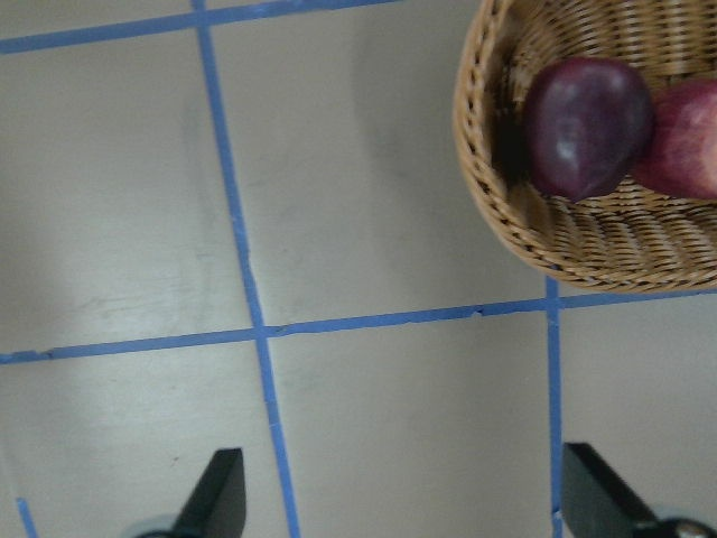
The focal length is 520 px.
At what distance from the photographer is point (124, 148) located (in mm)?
387

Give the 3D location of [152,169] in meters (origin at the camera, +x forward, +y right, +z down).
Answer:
(0.390, -0.156, -0.074)

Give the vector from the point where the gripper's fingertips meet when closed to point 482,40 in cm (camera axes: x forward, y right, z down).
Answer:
(14.1, 5.8, -19.0)

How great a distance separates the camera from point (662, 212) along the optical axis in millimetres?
381

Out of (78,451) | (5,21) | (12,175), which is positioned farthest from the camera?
(78,451)

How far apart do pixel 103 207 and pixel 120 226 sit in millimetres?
19

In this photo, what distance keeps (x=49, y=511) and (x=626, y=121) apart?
0.563 metres

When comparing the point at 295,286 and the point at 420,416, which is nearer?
the point at 295,286

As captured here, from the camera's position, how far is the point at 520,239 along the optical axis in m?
0.330

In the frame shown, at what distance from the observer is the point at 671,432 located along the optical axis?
1.446ft

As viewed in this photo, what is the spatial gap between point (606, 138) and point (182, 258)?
30.9 cm

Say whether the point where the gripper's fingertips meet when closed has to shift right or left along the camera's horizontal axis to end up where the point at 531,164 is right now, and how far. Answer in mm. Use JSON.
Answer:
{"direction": "right", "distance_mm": 95}

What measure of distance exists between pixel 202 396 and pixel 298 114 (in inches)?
9.60

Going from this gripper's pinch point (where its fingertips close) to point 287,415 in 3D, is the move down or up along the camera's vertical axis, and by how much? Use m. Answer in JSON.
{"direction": "down", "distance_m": 0.066}

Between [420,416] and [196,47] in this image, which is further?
[420,416]

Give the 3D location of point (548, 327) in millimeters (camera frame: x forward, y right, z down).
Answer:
(418, 150, 47)

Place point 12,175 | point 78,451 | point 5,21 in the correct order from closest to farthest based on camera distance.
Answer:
point 5,21
point 12,175
point 78,451

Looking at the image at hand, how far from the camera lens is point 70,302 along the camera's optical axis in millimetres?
419

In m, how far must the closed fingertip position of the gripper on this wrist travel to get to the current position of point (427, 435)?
0.300

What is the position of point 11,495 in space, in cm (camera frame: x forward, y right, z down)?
(46.9, -31.7, 20.6)

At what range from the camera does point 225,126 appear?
15.01 inches

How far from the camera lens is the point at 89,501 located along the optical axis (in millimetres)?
469

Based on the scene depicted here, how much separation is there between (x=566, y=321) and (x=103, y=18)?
41.1 centimetres

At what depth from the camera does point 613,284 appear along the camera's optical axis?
0.339 metres

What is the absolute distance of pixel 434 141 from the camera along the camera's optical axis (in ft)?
1.253

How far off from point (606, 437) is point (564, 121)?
284 millimetres
